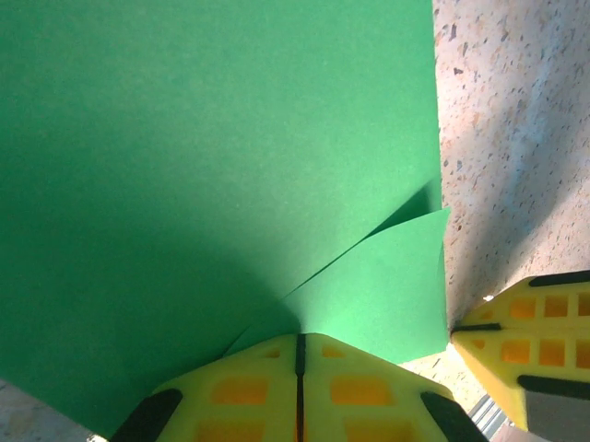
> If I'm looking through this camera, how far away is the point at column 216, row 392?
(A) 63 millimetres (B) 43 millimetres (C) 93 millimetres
(A) 63 millimetres
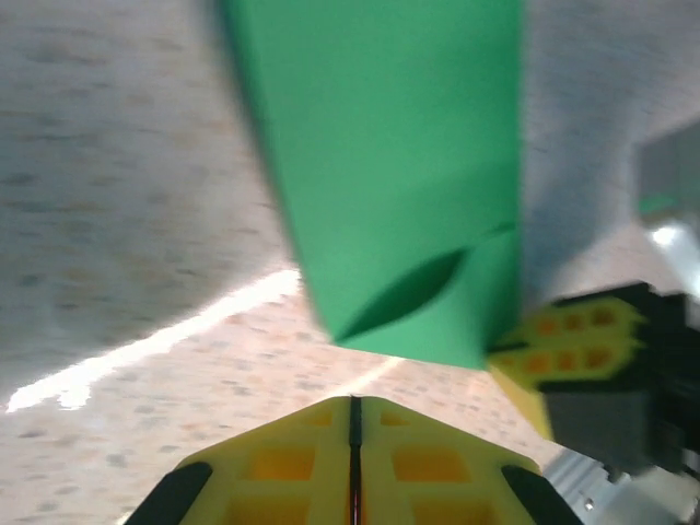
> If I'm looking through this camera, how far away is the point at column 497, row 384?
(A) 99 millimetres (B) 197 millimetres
(B) 197 millimetres
